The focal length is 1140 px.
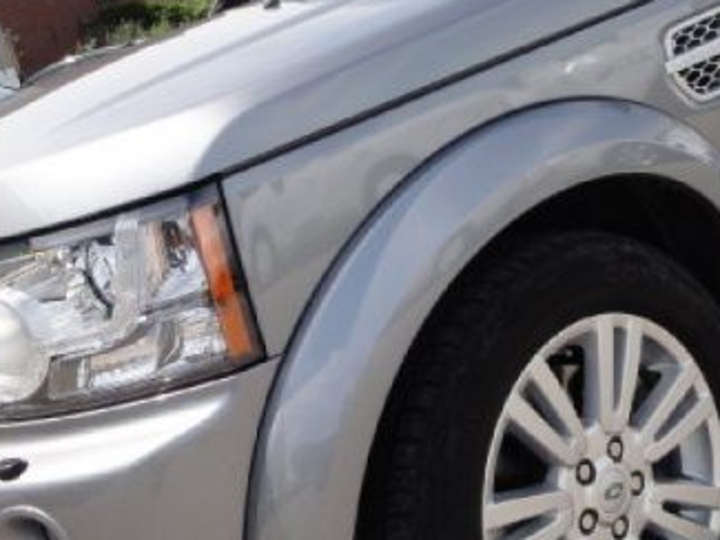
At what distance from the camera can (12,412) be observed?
162 cm

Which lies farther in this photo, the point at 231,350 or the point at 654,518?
the point at 654,518

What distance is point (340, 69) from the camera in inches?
64.8

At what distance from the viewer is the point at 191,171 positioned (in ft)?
4.98

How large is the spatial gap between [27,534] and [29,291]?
12.5 inches

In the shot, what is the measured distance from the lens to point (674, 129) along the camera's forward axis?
6.25 feet

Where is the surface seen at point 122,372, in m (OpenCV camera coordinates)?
(-0.31, 0.13, 1.56)

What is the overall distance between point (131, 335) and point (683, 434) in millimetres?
936

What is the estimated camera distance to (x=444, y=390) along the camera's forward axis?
1.62m

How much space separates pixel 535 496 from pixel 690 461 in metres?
0.36

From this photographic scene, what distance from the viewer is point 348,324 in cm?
156

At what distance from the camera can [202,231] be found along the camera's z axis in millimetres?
1523

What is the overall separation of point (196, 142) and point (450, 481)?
585mm

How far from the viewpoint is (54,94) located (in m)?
2.18

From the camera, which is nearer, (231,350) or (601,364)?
(231,350)

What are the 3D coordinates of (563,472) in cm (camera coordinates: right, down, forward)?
(32, 31, 178)

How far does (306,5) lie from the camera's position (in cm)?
220

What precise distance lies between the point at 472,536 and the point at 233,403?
15.8 inches

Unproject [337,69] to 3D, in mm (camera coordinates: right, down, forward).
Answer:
(-32, -293, 1645)

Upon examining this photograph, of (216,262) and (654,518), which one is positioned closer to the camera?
(216,262)

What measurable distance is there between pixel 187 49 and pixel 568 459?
1037 millimetres
